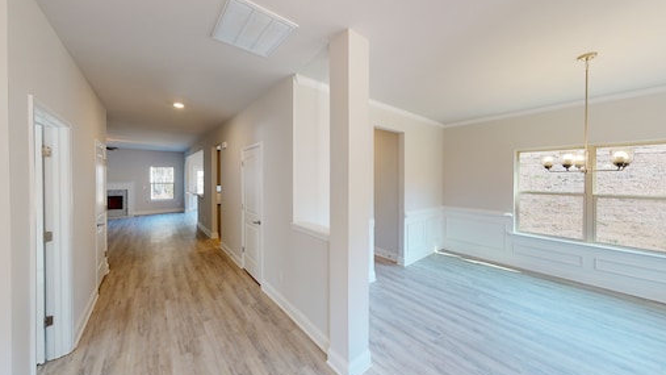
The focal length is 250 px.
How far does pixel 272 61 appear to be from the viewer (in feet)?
7.77

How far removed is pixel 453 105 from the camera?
377 cm

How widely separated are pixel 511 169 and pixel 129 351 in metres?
5.47

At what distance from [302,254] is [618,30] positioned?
319 cm

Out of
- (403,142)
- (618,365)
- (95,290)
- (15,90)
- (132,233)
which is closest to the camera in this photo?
(15,90)

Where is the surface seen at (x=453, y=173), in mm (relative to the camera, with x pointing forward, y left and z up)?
(4898, -2434, 306)

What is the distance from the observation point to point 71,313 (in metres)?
2.28

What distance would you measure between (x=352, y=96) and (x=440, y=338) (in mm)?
2337

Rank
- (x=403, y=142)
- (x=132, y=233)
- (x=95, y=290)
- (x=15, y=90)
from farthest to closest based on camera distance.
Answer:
(x=132, y=233), (x=403, y=142), (x=95, y=290), (x=15, y=90)

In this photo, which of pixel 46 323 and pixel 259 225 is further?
pixel 259 225

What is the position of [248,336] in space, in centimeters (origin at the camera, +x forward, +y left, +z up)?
(246, 78, -139)

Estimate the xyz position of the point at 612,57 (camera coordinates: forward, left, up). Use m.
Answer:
(2.17, -2.60, 1.21)

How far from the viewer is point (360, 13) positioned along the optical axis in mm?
1656

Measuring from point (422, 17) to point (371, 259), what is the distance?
2938mm

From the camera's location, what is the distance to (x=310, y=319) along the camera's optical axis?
2472 millimetres

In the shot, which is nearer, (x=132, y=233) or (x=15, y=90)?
(x=15, y=90)

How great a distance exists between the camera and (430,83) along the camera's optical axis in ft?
9.54

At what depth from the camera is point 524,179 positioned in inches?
164

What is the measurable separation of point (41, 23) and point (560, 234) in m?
6.17

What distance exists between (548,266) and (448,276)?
1.61 meters

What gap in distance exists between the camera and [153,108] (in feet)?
13.6

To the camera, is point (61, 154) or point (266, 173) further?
point (266, 173)

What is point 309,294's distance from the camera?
2485 mm
